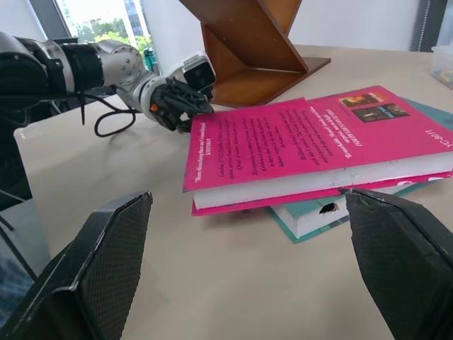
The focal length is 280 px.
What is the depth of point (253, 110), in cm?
33.5
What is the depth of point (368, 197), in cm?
8.5
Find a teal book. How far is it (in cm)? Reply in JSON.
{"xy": [302, 221], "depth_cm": 22.4}
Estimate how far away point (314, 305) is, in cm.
18.3
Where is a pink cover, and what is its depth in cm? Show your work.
Position in the image: (364, 127)
Edge pixels: (189, 153), (427, 117)
Size in the image = sqrt((427 - 189)^2 + (153 - 117)^2) = 241 px
Real size: about 22.8 cm
Depth = focal length * real size / size in the image = 280 * 22.8 / 241 = 26.5 cm
